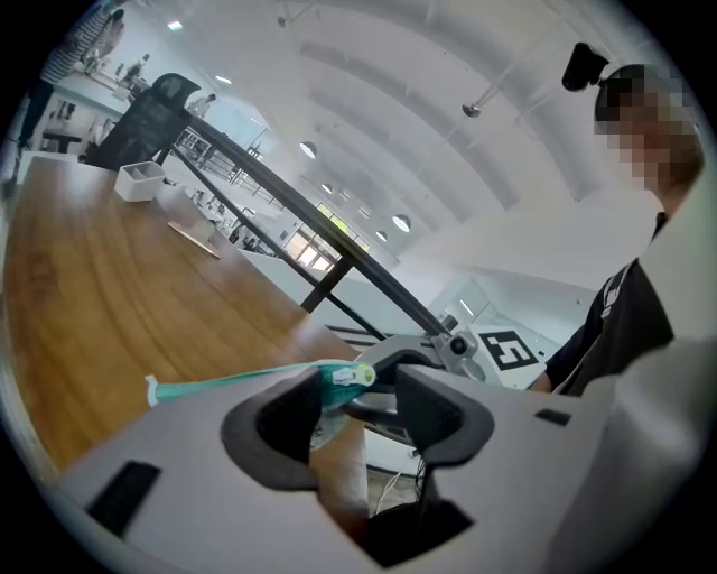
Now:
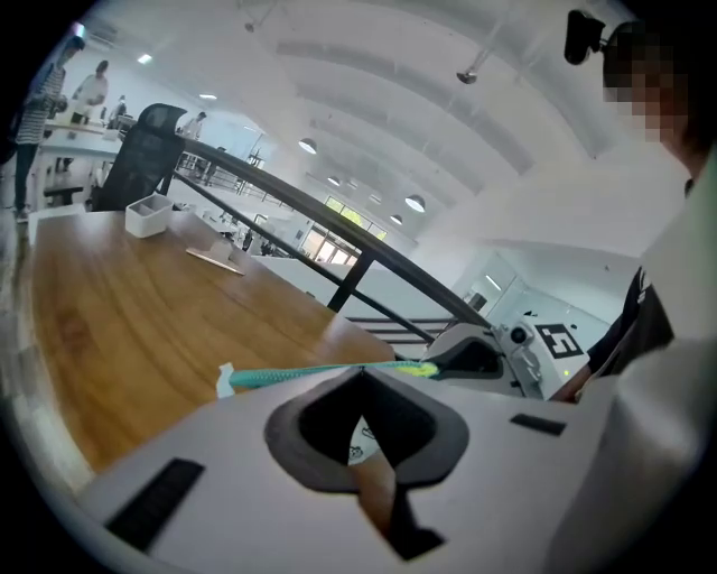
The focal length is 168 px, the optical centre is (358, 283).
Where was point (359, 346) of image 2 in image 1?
[326, 348]
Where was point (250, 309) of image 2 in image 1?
[220, 293]
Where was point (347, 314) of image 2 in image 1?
[319, 316]
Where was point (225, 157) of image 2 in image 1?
[227, 142]
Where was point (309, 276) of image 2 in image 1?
[288, 274]
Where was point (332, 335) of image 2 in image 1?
[300, 332]
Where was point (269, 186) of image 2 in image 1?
[264, 180]
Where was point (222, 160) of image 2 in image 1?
[223, 145]
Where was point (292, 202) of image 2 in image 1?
[285, 199]
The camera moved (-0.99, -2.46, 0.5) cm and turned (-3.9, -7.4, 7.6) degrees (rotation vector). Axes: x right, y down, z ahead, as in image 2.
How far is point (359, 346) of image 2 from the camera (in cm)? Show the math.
Match in image 1: (326, 348)
Lens distortion: small
Without the rotation = (326, 348) rotated by (3.9, 7.4, -7.6) degrees = (356, 337)
Shift in y = 337 - 346 = -9 px, too small to triangulate
Estimated depth ~ 48.9 cm
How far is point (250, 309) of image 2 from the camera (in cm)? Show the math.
Match in image 1: (220, 293)
Lens distortion: too large to triangulate
Estimated depth ~ 34.9 cm
